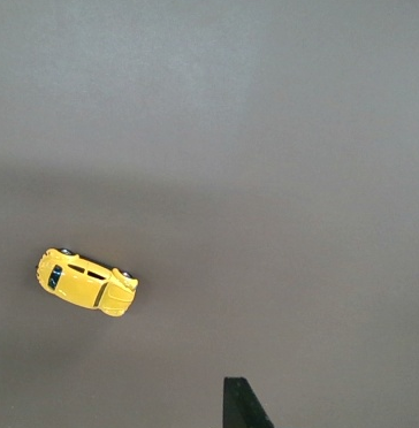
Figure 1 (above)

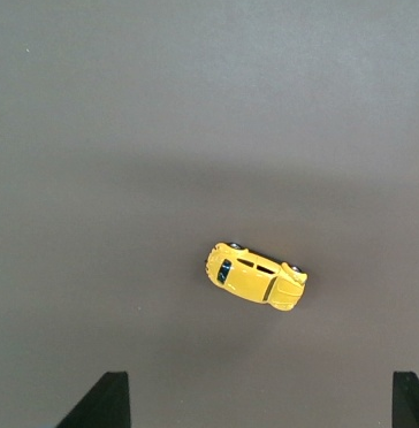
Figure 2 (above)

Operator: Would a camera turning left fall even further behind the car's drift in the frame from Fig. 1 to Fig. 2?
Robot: yes
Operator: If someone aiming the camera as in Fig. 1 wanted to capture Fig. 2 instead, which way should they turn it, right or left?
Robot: left
